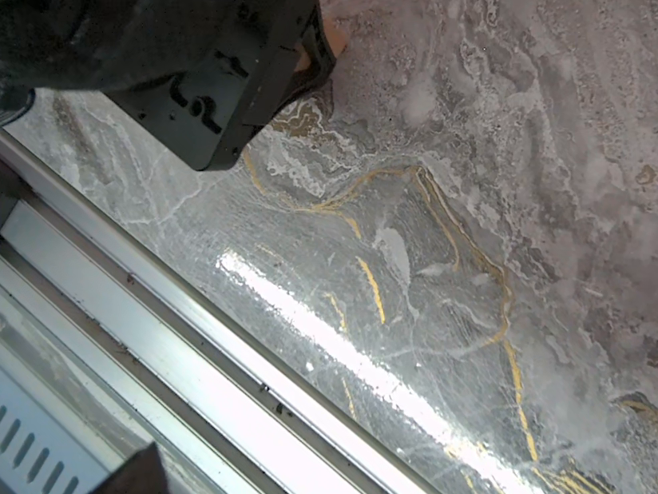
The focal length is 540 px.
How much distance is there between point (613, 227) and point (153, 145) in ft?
0.78

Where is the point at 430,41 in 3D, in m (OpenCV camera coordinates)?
(0.051, -0.096, 0.255)

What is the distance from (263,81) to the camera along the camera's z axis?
0.565 feet

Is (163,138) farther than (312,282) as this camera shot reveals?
No

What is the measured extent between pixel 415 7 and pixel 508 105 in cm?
6.7

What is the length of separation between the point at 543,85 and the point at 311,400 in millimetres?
180

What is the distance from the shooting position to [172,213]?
0.990ft

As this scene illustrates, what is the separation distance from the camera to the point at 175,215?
0.30 metres

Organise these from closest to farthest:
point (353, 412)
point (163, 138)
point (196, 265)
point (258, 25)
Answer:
point (258, 25)
point (163, 138)
point (353, 412)
point (196, 265)

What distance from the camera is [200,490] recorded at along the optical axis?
0.29m

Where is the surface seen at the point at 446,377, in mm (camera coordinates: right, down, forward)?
(56, 55, 252)

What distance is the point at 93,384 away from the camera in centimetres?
31.1

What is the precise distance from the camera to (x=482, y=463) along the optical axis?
0.25 metres

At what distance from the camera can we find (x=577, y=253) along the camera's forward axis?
0.23 metres

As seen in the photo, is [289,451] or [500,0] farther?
[289,451]

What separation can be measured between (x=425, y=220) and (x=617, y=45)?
11.9 centimetres

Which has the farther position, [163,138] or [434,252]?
[434,252]

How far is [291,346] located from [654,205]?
0.18 m

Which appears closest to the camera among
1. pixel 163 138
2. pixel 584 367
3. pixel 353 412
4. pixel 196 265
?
pixel 163 138

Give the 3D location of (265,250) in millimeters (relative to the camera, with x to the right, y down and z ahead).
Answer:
(-29, 0, 283)

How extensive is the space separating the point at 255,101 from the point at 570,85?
150mm

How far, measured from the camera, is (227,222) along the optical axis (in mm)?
291

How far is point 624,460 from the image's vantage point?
0.23 metres
